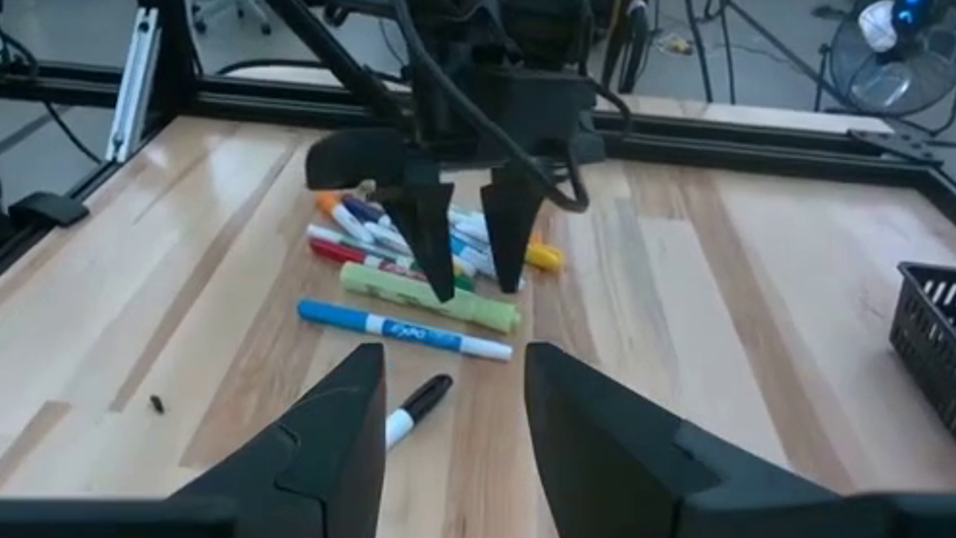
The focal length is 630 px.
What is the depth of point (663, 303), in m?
0.427
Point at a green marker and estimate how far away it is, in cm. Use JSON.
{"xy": [365, 280], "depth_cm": 42.0}
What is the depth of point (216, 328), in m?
0.392
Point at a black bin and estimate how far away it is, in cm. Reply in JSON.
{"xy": [947, 288], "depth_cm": 37.9}
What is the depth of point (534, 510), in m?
0.297
